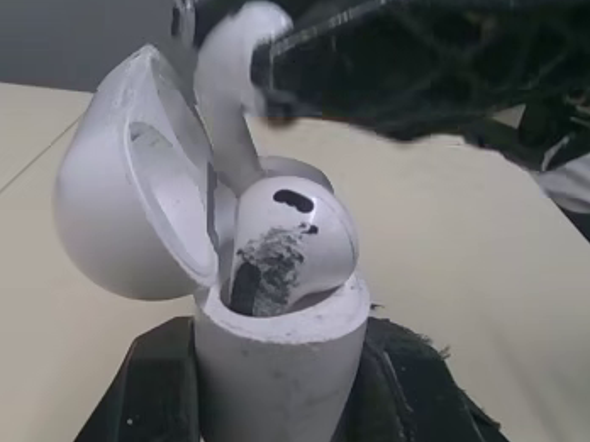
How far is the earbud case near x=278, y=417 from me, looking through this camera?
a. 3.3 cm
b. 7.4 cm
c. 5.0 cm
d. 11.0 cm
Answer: b
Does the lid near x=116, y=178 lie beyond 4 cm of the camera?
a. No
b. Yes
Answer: b
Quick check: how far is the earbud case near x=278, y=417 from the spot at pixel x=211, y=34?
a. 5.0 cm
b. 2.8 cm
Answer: a
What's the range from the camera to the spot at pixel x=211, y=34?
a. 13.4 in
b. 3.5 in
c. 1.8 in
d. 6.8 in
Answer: b
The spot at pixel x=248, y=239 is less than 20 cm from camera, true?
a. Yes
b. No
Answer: a
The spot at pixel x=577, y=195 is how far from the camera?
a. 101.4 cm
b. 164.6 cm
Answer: a
